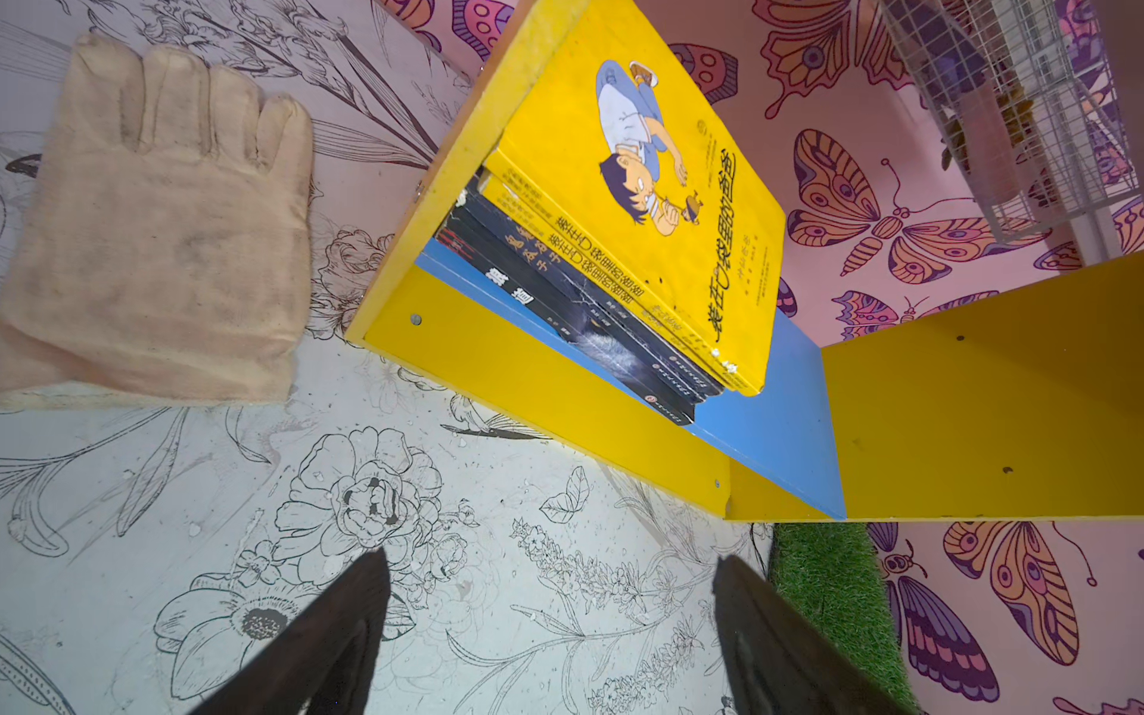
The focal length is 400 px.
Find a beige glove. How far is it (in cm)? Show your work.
Pixel: (157, 291)
Opposite edges: (152, 401), (159, 47)
Apparent size = sqrt((159 - 152)^2 + (401 - 47)^2) = 354 px
Real size: about 23.9 cm
Depth = focal length * real size / apparent size = 400 * 23.9 / 354 = 27.0 cm
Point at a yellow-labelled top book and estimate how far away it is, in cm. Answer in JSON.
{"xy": [617, 155], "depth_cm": 20.4}
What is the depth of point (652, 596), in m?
0.42
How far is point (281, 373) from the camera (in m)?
0.27
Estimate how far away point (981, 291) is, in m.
0.63
